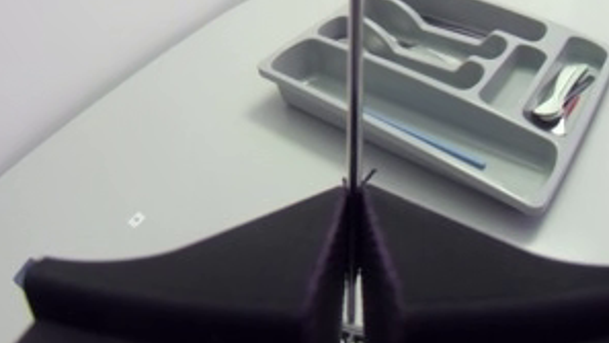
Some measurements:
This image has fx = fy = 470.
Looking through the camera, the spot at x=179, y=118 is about 601 mm away.
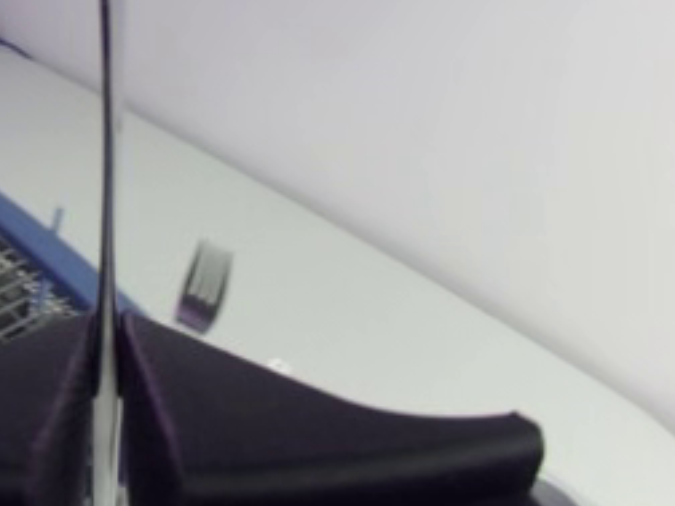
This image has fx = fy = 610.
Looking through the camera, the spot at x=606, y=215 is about 641 mm away.
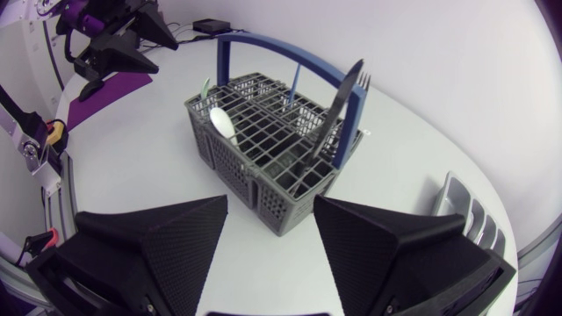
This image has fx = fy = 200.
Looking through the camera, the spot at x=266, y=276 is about 227 mm away.
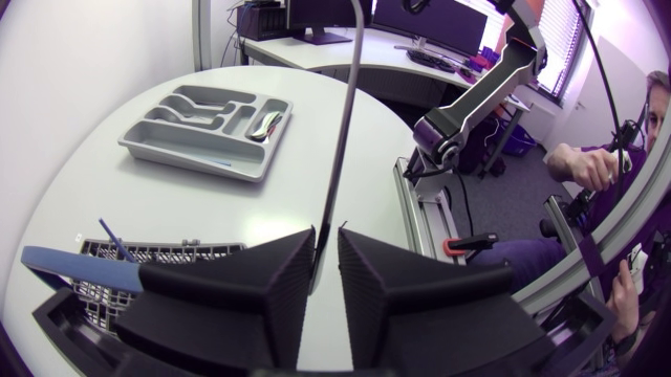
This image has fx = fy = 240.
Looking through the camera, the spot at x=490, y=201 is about 1483 mm away.
